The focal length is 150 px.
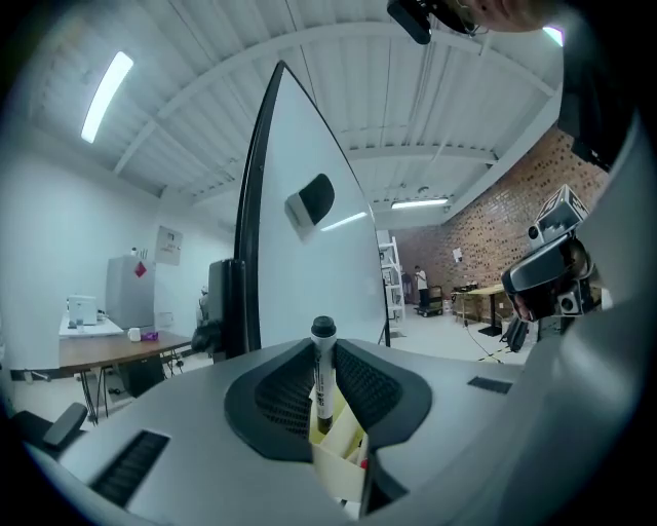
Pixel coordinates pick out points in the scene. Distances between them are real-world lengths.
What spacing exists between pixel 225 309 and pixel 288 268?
0.09m

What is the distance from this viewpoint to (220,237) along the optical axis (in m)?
3.15

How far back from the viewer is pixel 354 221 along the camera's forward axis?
1.894 feet

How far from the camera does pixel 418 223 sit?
11.303ft

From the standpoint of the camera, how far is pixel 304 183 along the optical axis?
25.3 centimetres

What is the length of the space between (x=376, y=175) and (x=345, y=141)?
96.3 centimetres

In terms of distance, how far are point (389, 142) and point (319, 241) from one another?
7.696ft

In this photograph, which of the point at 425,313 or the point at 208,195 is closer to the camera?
the point at 208,195

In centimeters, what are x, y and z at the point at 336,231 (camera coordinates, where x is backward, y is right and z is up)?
(-36.5, 2.7, 6.5)

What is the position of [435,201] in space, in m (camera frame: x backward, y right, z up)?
(-2.533, 2.152, 1.105)

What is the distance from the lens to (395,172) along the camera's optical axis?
237.8cm

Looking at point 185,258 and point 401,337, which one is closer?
point 185,258

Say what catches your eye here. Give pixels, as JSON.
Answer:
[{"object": "holder", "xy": [336, 453]}, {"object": "marker", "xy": [323, 381]}]

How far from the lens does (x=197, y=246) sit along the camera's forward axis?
8.321ft

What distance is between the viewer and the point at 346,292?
36.8cm

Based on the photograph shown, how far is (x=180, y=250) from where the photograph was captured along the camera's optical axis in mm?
2135

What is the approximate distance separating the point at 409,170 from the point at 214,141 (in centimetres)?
301.2

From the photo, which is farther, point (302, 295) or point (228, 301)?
point (302, 295)
